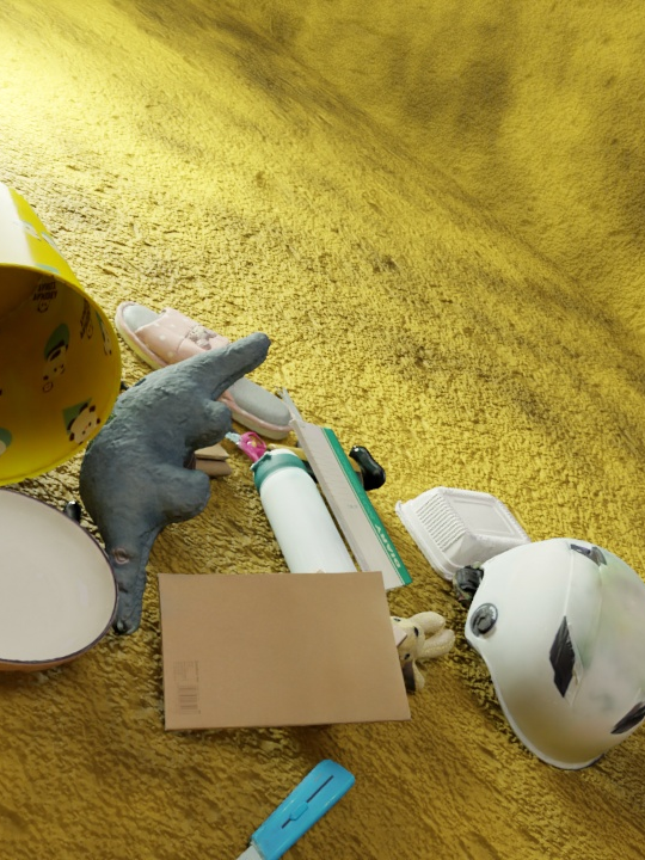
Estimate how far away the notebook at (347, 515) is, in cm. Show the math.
Edges: (307, 423), (394, 588)
Physical size across the view ≈ 21.2 cm
Apparent size = √((394 − 307)² + (588 − 423)²) = 187 px
Focal length ≈ 1100 px
Distance = focal length × physical size ÷ apparent size = 1100 × 21.2 ÷ 187 = 124.7 cm
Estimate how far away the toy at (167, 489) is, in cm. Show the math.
Edges: (268, 343), (113, 623)
Physical size across the view ≈ 30.5 cm
Apparent size = √((268 − 113)² + (623 − 343)²) = 320 px
Distance = focal length × physical size ÷ apparent size = 1100 × 30.5 ÷ 320 = 104.8 cm
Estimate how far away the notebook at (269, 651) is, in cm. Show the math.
Edges: (161, 654), (396, 645)
Physical size across the view ≈ 20.7 cm
Apparent size = √((396 − 161)² + (654 − 645)²) = 235 px
Distance = focal length × physical size ÷ apparent size = 1100 × 20.7 ÷ 235 = 96.9 cm
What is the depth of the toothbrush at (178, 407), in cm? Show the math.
Edges: (117, 399), (232, 421)
Physical size across the view ≈ 14.0 cm
Apparent size = √((232 − 117)² + (421 − 399)²) = 117 px
Distance = focal length × physical size ÷ apparent size = 1100 × 14.0 ÷ 117 = 131.6 cm
